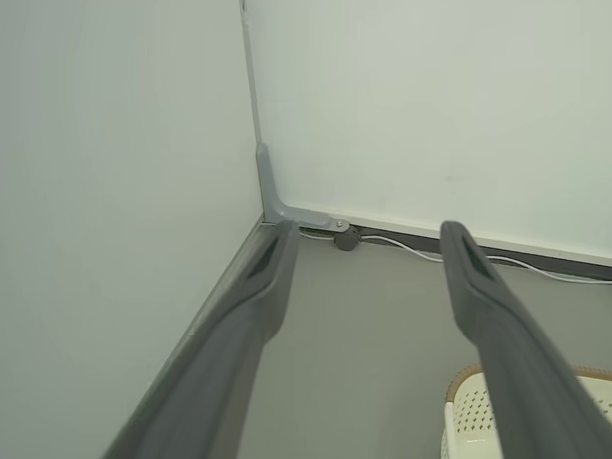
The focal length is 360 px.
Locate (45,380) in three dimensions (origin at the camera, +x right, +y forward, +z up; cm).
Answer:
(-21.8, 32.5, -12.7)

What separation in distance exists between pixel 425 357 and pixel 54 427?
0.455 m

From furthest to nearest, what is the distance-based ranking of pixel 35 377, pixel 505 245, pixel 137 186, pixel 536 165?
pixel 505 245 → pixel 536 165 → pixel 137 186 → pixel 35 377

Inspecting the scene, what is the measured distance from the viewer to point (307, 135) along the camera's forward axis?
0.641 meters

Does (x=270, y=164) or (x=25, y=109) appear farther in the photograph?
(x=270, y=164)

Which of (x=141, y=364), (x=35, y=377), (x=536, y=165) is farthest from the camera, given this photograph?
(x=536, y=165)

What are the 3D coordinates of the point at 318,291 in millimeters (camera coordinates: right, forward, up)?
(23, 650, -112)

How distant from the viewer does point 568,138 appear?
0.516 m

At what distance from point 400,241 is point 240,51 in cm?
45.2

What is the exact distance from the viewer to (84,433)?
1.233ft

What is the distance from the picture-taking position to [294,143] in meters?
0.657

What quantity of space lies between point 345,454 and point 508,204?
1.614ft

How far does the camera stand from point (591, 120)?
49.0 centimetres

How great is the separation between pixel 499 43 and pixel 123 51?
476 mm

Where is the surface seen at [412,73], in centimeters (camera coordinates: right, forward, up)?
(16.6, 53.0, 24.4)

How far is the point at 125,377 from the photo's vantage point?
421 mm

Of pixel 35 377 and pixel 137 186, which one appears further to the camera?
pixel 137 186

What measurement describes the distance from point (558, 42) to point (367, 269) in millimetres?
483

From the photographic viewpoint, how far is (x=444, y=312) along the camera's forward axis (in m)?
0.601

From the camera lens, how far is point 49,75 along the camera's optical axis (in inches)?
11.01

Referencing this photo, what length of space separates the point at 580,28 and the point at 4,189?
2.152ft

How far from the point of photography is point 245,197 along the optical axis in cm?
64.5
